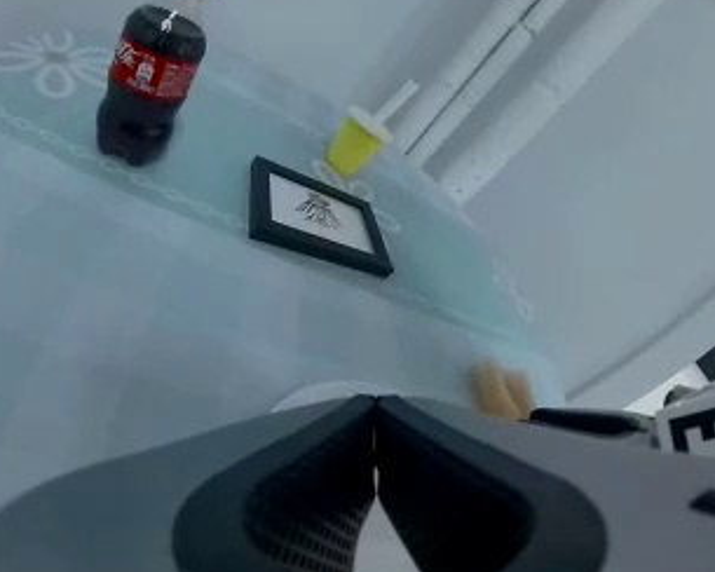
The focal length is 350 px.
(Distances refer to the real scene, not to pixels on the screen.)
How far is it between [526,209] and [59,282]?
88.2cm

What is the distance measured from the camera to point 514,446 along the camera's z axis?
0.251 feet

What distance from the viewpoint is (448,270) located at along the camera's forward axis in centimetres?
47.9

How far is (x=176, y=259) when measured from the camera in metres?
0.231

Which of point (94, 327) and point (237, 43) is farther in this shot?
point (237, 43)

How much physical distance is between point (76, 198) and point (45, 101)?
12.3cm

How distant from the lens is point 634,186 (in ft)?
2.142

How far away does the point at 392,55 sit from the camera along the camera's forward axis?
0.866 metres

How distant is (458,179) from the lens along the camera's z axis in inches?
27.69

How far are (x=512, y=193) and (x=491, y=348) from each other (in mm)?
542

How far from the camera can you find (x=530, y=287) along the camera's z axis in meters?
0.843

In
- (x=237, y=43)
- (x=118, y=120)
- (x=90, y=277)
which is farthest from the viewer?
(x=237, y=43)

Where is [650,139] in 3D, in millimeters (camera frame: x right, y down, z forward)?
(653, -302, 606)

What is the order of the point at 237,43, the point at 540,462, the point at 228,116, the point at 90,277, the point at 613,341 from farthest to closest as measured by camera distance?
the point at 613,341 > the point at 237,43 > the point at 228,116 > the point at 90,277 > the point at 540,462

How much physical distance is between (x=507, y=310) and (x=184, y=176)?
46.4 centimetres

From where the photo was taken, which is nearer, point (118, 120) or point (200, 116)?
point (118, 120)

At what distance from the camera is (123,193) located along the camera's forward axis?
230mm

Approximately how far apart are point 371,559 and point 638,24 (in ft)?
2.860

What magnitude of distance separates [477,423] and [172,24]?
0.900 feet

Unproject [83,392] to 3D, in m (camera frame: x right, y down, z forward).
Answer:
(-0.134, 0.057, 0.150)

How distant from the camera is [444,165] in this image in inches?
29.05

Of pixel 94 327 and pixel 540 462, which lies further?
pixel 94 327

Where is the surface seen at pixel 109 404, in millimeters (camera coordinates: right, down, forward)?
(-122, 62, 155)
